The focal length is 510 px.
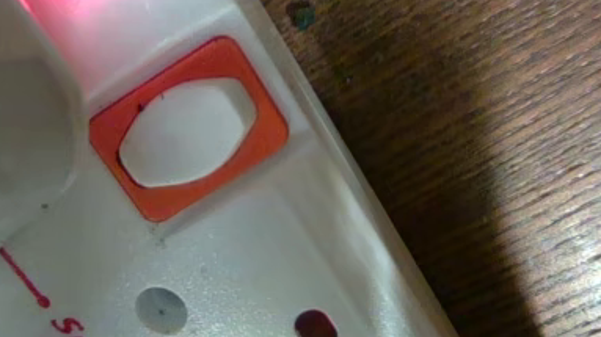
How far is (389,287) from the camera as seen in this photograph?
0.069 meters

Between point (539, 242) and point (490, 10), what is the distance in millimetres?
38

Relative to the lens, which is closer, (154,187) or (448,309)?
(154,187)

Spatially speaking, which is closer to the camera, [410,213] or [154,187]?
[154,187]

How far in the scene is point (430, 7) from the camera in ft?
0.247

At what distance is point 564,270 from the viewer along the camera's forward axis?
86mm

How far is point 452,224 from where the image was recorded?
0.278 feet

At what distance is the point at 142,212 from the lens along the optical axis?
64 millimetres

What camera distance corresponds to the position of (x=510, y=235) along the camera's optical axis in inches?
3.33

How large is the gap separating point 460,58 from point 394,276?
0.034 metres

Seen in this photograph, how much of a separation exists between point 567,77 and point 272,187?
1.87 inches

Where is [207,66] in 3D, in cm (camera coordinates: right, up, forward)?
(-1.1, 1.2, 6.1)

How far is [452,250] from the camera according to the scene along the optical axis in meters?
0.086

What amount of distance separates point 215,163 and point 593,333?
0.073m

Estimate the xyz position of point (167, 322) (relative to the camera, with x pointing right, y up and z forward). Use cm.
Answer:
(-1.8, -2.1, 6.8)

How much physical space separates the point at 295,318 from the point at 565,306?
51 millimetres

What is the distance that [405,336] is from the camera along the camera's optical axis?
0.230ft

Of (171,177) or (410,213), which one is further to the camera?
(410,213)

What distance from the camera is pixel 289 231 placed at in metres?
0.064

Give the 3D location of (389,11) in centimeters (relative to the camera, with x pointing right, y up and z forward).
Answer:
(1.3, 2.3, 7.6)
